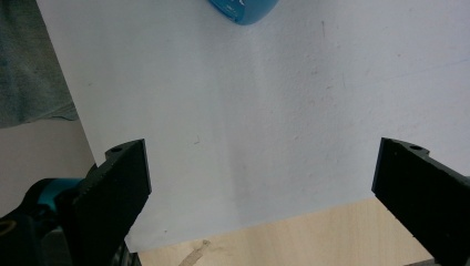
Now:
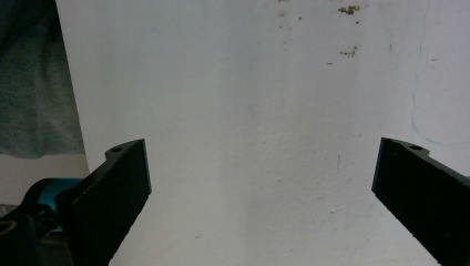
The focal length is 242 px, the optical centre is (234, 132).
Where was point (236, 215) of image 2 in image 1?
[232, 113]
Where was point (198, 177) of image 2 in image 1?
[186, 78]
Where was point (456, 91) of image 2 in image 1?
out of view
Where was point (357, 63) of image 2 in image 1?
out of view
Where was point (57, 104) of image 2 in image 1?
[27, 49]
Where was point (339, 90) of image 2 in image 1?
out of view
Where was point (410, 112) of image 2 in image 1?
out of view
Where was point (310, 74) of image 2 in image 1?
out of view
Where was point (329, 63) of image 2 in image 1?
out of view
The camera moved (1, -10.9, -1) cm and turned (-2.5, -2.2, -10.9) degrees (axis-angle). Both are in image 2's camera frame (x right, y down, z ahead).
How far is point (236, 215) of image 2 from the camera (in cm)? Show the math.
In image 1: (232, 113)
Lens distortion: small
With the camera's turn undone = (232, 113) rotated by (2.5, 2.2, 10.9) degrees = (246, 103)
Disparity in y = 103 - 215 = -112 px
Pixels from centre = 103 - 132 = -29 px
Depth = (focal length · move down - pixels from centre · move ahead) / disparity = (242 · (-10.9) - (-29) · (-1)) / (-112) = (-2637.8 - 29) / (-112) = -2666.8 / (-112) = 23.8 cm
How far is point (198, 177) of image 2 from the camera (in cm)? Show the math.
In image 1: (186, 78)
Lens distortion: small
With the camera's turn undone = (186, 78) rotated by (2.5, 2.2, 10.9) degrees = (207, 60)
Disparity in y = 60 - 177 = -117 px
Pixels from centre = 60 - 132 = -72 px
Depth = (focal length · move down - pixels from centre · move ahead) / disparity = (242 · (-10.9) - (-72) · (-1)) / (-117) = (-2637.8 - 72) / (-117) = -2709.8 / (-117) = 23.2 cm
